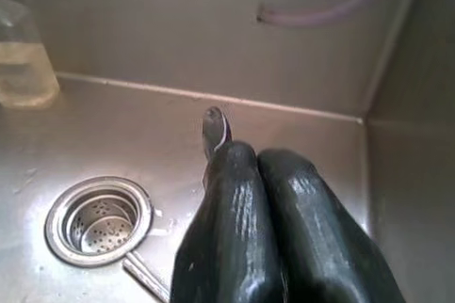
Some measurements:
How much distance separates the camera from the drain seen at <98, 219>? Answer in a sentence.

By my estimate, the drain seen at <98, 219> is 381 millimetres from the camera.

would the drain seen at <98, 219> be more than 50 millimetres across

yes

